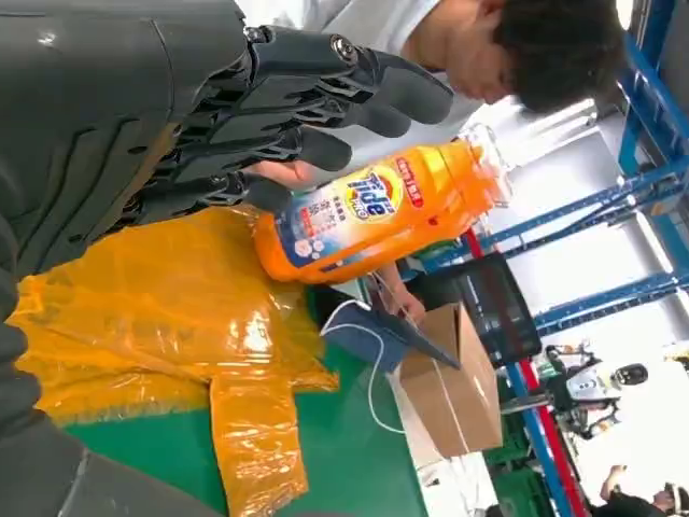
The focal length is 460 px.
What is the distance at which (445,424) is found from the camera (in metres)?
0.77

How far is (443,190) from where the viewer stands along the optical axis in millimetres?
463

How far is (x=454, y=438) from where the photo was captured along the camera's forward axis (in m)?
0.78

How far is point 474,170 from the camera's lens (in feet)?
1.50

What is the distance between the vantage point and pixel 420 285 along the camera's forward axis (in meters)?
1.88

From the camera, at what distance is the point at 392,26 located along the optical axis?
648mm

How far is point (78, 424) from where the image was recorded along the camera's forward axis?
0.819 feet

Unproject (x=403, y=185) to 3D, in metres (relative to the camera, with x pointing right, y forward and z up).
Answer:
(0.058, 0.461, 0.072)

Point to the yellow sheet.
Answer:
(164, 311)

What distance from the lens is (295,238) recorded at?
471mm

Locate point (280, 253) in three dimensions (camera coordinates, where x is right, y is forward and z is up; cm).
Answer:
(-6.6, 47.3, 0.5)
